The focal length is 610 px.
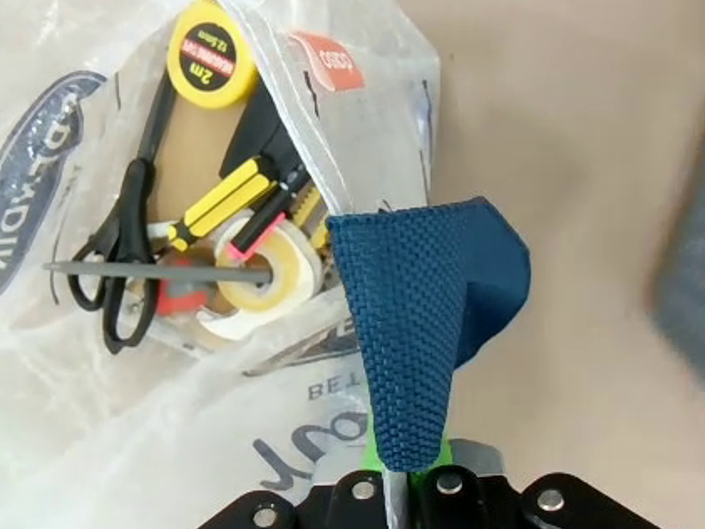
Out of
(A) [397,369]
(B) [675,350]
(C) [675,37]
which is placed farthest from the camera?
(B) [675,350]

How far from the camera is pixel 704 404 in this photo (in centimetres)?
36.8

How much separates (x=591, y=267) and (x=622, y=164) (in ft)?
0.218

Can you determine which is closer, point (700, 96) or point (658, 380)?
point (700, 96)

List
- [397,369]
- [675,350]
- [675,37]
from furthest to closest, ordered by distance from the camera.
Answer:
1. [675,350]
2. [675,37]
3. [397,369]

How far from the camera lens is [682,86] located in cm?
32.6

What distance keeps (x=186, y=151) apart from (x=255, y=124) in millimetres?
72

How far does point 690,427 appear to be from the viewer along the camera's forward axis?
0.373m

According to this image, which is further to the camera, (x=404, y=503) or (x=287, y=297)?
(x=287, y=297)

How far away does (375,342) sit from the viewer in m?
0.098

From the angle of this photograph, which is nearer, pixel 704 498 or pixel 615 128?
pixel 615 128

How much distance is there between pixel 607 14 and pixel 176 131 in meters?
0.278

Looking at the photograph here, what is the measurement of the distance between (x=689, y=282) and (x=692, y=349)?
44 millimetres

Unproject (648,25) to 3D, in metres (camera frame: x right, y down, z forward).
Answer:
(0.182, -0.147, 0.321)

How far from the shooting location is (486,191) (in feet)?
1.167

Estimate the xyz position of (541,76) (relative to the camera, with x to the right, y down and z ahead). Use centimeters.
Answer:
(11.3, -11.2, 33.6)

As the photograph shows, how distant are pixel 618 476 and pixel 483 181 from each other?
233 millimetres

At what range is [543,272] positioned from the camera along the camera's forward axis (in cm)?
36.1

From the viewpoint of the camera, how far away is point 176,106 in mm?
364

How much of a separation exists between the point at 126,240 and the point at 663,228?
336 mm

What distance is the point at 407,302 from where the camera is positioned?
0.098 metres

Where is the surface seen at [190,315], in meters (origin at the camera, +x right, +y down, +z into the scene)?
(-0.103, 0.032, 0.373)

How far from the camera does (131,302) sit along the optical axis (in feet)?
1.192
